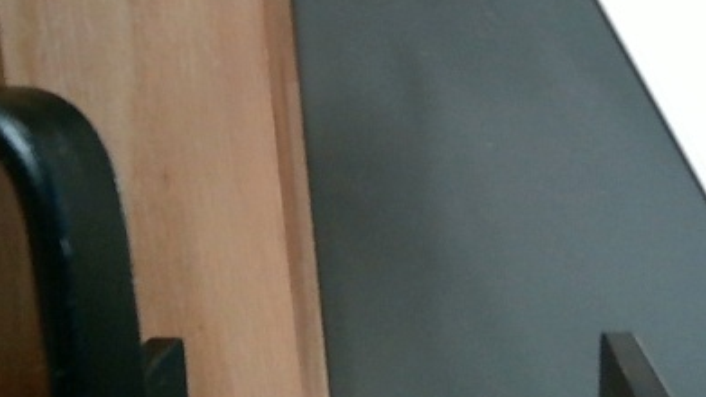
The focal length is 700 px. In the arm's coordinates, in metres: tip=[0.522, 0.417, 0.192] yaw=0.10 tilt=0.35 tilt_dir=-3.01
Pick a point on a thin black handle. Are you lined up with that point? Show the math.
Thin black handle: at (76, 213)
Where the gripper would land: (558, 154)
Error right in the image: about -0.018 m
Error up in the image: about 0.047 m, ignoring height (the point only appears below the landing spot because of the viewpoint)
Image right, in the arm's axes = (cos(yaw), sin(yaw)) = (cos(0.10), sin(0.10)) = (0.995, 0.100)
Image up, in the arm's axes = (-sin(yaw), cos(yaw)) = (-0.100, 0.995)
Move = error right * image right + error up * image up = -0.018 * (0.995, 0.100) + 0.047 * (-0.100, 0.995) = (-0.023, 0.045) m
New position = tip + move = (0.522, 0.417) + (-0.023, 0.045) = (0.499, 0.462) m
Distance to move = sqrt((-0.023)^2 + 0.045^2) = 0.051 m
Lined up (within 0.02 m)? 0.051 >= 0.02, so no
